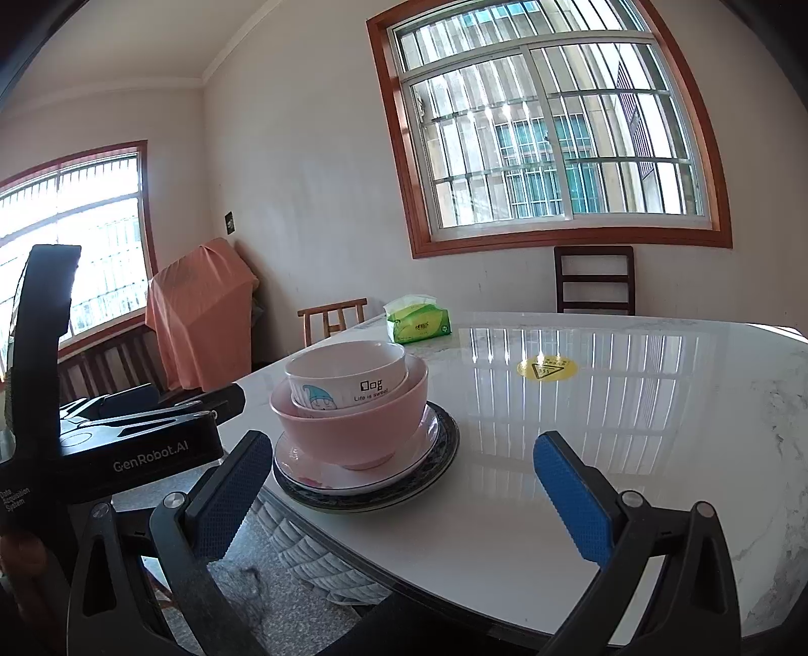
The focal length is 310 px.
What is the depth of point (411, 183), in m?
1.391
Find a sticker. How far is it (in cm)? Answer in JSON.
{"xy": [543, 367], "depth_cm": 45.6}
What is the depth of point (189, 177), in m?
2.227
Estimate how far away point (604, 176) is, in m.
1.043
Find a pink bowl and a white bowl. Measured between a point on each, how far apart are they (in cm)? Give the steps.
Pink bowl: at (366, 438), depth ~ 22.9 cm
White bowl: at (318, 367), depth ~ 30.7 cm
Offset in the image plane ~ 7.5 cm
Depth offset = 30.7 - 22.9 = 7.8 cm
Total distance = sqrt(offset in the image plane**2 + depth offset**2) = sqrt(7.5**2 + 7.8**2) = 10.8 cm
